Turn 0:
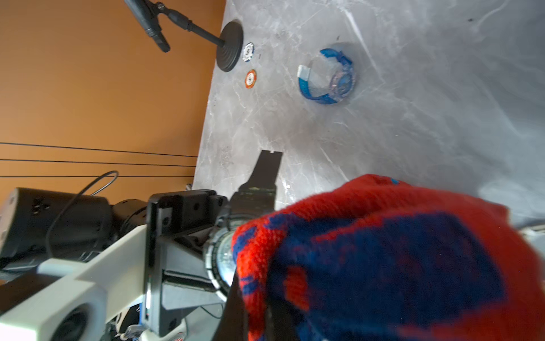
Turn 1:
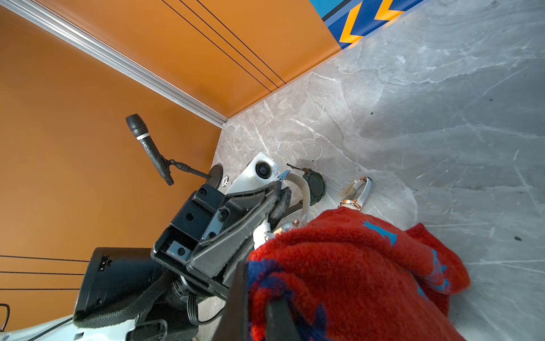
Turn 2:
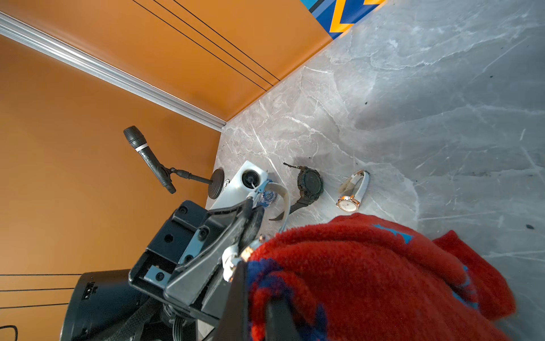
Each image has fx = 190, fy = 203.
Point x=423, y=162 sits 0.25 metres from the camera.
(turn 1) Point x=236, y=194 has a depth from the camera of 0.17 metres.
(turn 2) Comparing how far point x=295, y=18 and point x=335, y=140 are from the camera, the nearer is point x=335, y=140.
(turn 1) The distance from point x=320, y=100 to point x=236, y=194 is 0.38 metres.
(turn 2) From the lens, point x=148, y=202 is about 0.72 metres away.
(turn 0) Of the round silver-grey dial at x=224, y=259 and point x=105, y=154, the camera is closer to the round silver-grey dial at x=224, y=259.
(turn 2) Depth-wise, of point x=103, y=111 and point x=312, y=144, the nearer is point x=312, y=144.
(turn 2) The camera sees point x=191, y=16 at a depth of 0.48 metres.
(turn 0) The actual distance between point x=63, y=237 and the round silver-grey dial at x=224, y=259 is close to 0.15 metres.
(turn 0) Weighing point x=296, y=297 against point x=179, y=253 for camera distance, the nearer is point x=296, y=297.
